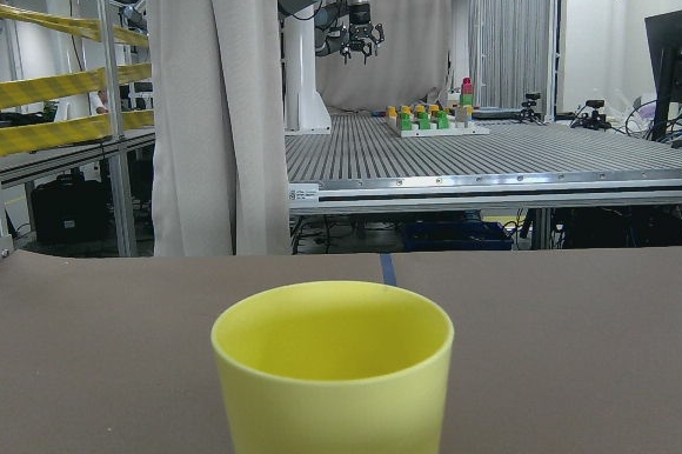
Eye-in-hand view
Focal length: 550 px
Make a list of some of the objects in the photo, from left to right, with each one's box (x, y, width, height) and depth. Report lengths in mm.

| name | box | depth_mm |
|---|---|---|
| green block | [397, 113, 15, 18] | 1881 |
| green block | [437, 111, 13, 18] | 1867 |
| black camera | [517, 92, 24, 31] | 2247 |

